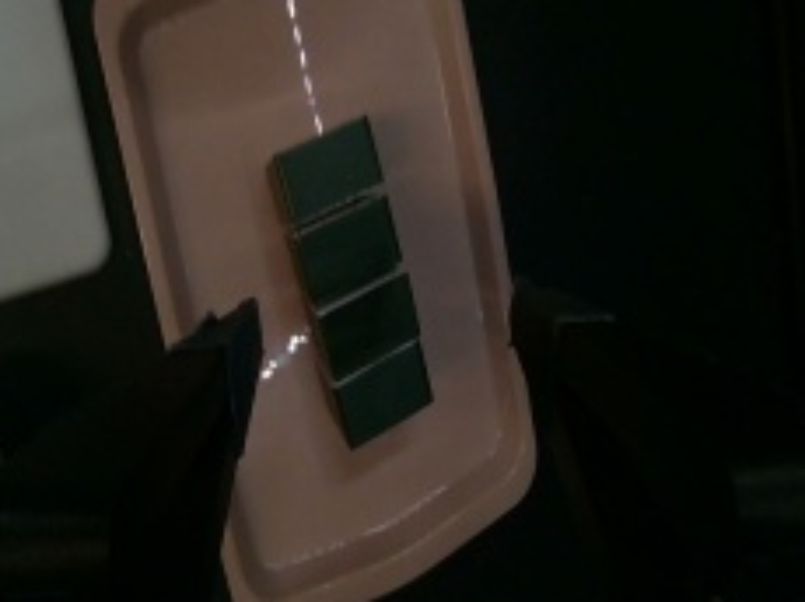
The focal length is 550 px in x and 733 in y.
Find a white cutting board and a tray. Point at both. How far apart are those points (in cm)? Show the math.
White cutting board: pixel (5, 194), depth ≈ 20.2 cm
Tray: pixel (229, 47), depth ≈ 22.2 cm
Offset across the image ≈ 9.1 cm
Depth offset = 22.2 - 20.2 = 2.0 cm
Distance = √(offset across the image² + depth offset²) = √(9.1² + 2.0²) = 9.3 cm
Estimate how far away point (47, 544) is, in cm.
7.0
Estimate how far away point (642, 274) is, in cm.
28.7
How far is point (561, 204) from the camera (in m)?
0.270
